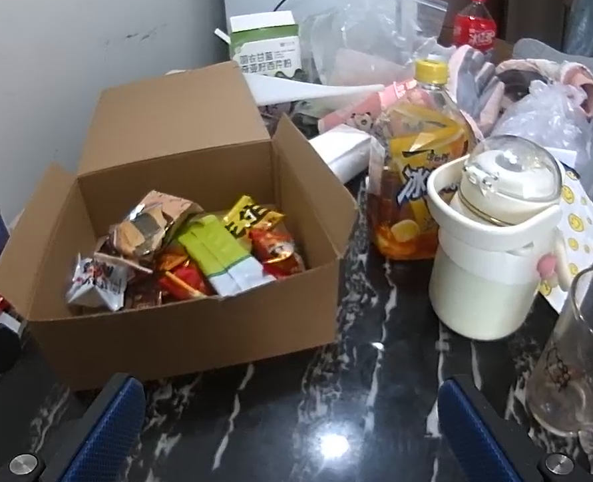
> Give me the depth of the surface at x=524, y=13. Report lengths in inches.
103.4 inches
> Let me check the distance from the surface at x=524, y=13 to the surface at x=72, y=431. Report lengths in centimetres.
373.7 centimetres
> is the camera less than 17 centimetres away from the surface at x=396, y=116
no
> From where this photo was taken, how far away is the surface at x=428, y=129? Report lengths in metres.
0.336 metres
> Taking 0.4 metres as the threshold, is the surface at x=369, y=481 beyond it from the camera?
no
